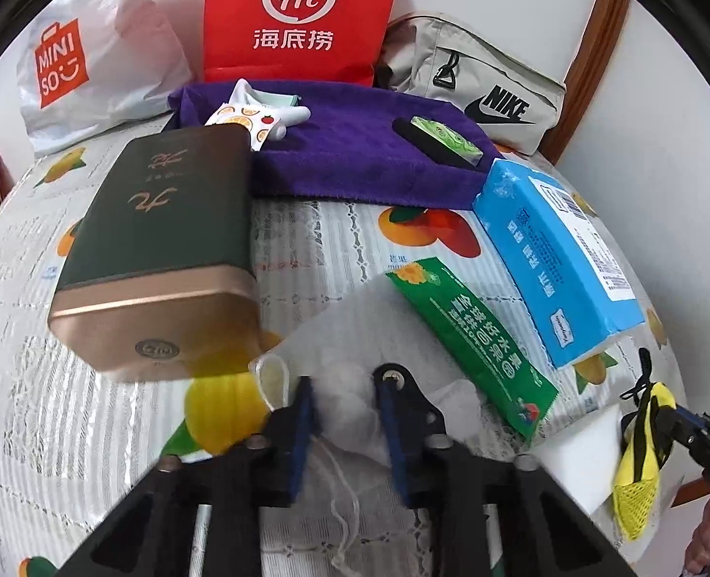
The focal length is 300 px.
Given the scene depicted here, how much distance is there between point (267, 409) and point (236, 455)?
5.1 centimetres

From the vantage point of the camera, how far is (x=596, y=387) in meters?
0.160

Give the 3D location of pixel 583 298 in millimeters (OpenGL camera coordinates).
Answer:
(138, -3, -139)

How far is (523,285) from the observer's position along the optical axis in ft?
0.632

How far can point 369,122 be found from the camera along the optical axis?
0.310m

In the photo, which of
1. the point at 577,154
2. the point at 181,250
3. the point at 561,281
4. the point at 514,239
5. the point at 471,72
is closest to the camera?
the point at 181,250

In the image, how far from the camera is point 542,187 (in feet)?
0.618

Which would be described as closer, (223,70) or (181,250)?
(181,250)

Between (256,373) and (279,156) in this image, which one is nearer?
(256,373)

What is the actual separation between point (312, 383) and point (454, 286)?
10.6 centimetres

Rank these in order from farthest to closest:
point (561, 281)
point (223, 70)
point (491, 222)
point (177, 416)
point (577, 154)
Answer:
point (577, 154) → point (223, 70) → point (491, 222) → point (561, 281) → point (177, 416)

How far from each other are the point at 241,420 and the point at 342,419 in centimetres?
4.4

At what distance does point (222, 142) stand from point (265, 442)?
0.132 meters

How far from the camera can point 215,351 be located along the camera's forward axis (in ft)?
0.333

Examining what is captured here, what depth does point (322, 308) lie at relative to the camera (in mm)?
153

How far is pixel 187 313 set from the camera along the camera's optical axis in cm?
7.9

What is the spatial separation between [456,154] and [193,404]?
0.293m

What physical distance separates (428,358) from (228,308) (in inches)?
4.12

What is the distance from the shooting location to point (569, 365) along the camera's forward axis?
0.534 ft

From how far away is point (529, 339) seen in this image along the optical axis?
173 millimetres

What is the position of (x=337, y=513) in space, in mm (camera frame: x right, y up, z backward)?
(-6, -90, -94)

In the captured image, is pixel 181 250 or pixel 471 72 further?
pixel 471 72

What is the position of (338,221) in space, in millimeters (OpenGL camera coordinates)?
(-11, 45, -194)
